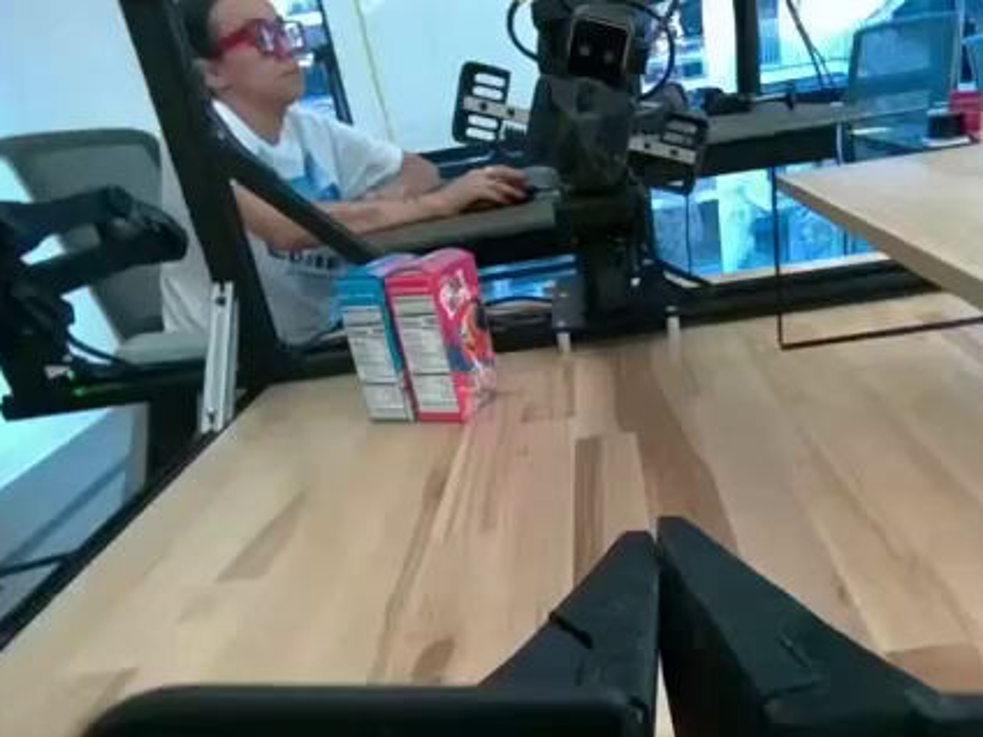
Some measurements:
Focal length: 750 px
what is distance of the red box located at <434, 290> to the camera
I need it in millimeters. 567 millimeters
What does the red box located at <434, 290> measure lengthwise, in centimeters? 13.1 centimeters
